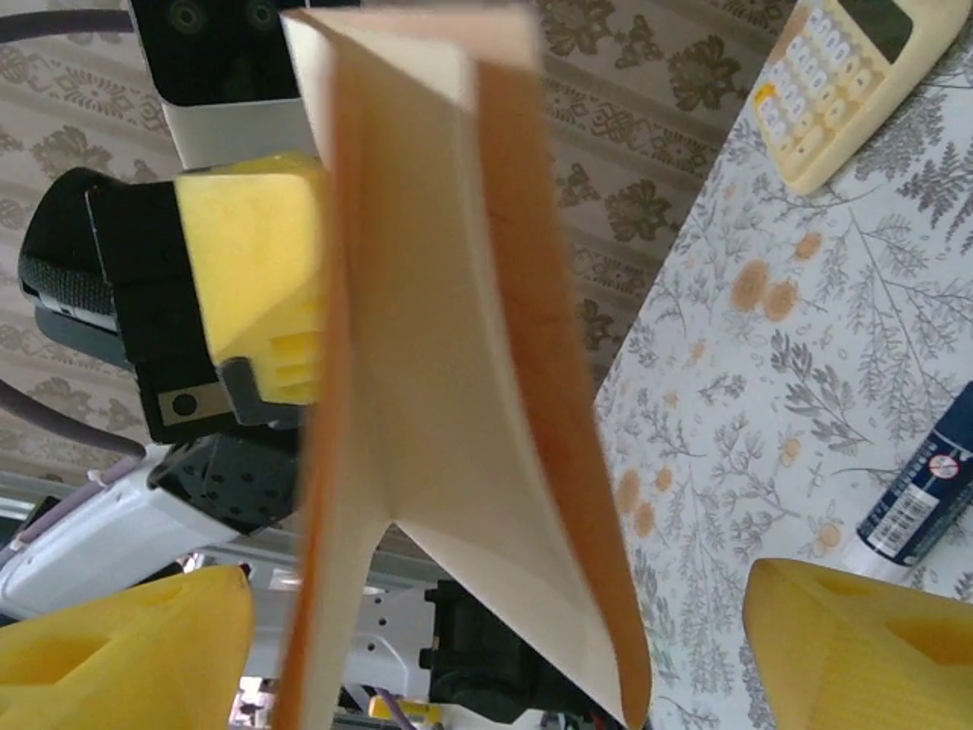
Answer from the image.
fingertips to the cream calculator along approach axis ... 13 in
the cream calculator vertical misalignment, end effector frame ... up 3 in
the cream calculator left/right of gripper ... right
